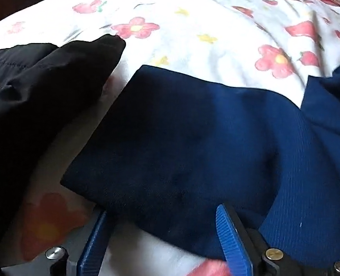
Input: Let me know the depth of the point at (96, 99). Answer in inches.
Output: 6.3 in
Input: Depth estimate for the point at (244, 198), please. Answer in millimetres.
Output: 120 mm
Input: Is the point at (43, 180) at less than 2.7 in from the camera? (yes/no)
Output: no
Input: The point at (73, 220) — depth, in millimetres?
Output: 112 mm
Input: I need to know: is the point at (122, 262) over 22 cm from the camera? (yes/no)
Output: no
